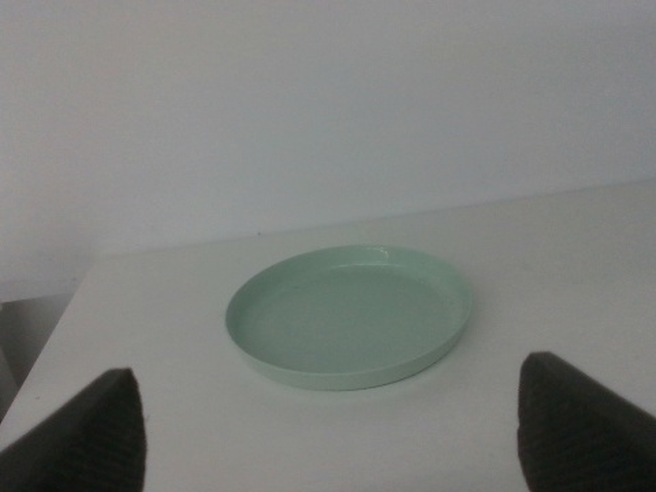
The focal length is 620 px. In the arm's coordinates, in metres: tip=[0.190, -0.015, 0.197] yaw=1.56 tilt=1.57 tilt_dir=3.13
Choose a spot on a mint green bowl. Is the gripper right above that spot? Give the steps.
Mint green bowl: pixel (346, 319)
Going straight down, the gripper lands: below the picture
Error right in the picture ≈ 0.002 m
Error up in the picture ≈ 0.310 m
Picture right, in the arm's axes = (cos(yaw), sin(yaw)) = (cos(1.56), sin(1.56)) = (0.011, 1.000)
Picture up, in the arm's axes = (-sin(yaw), cos(yaw)) = (-1.000, 0.011)
Move = error right × picture right + error up × picture up = 0.002 × (0.011, 1.000) + 0.310 × (-1.000, 0.011) = (-0.310, 0.005) m
New position = tip + move = (0.190, -0.015) + (-0.310, 0.005) = (-0.120, -0.010) m
Length of the move = √((-0.310)² + 0.005²) = 0.310 m
Lined up (within 0.02 m)? 0.310 ≥ 0.02, so no
